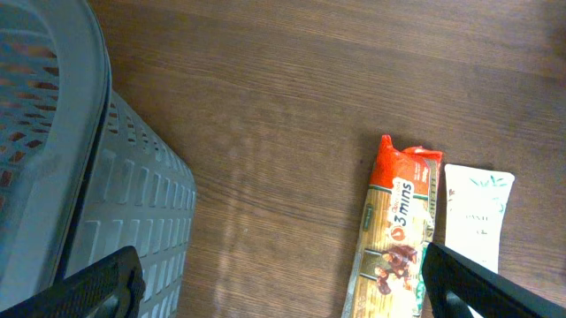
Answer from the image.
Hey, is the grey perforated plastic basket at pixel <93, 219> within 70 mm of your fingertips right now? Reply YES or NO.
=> NO.
